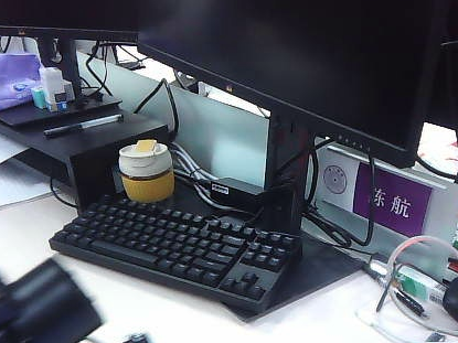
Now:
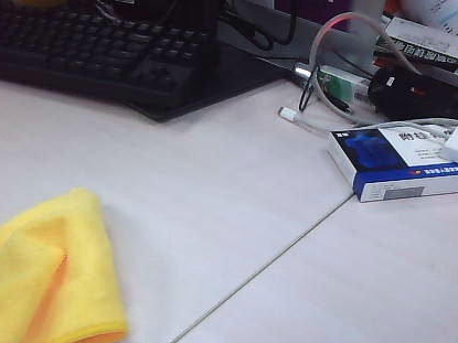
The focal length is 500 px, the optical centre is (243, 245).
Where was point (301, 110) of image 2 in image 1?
[378, 312]
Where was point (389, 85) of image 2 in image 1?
out of view
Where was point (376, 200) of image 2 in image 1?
out of view
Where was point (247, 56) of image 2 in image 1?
[327, 248]
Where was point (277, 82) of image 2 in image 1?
[355, 274]
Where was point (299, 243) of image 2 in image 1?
out of view
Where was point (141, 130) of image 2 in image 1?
[232, 332]
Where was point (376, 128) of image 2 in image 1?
out of view
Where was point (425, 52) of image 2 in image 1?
out of view
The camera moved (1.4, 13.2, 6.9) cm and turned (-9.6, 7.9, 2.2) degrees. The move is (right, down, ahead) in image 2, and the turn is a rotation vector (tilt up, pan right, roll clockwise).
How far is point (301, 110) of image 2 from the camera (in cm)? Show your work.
Match in image 1: (378, 312)
Lens distortion: small
Corrected for the turn = (378, 312) rotated by (9.6, -7.9, -2.2) degrees = (306, 223)
Parallax in y = 223 − 110 = 113 px
Pixels from centre = 223 − 245 = -22 px
Depth = (focal length × move down − pixels from centre × move ahead) / parallax = (500 × 13.2 − (-22) × 6.9) / 113 = (6600 − (-151.8)) / 113 = 6751.8 / 113 = 59.8 cm
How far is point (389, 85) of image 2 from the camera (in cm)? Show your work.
Match in image 1: out of view, so can't triangulate
Estimated depth ≈ 57.4 cm
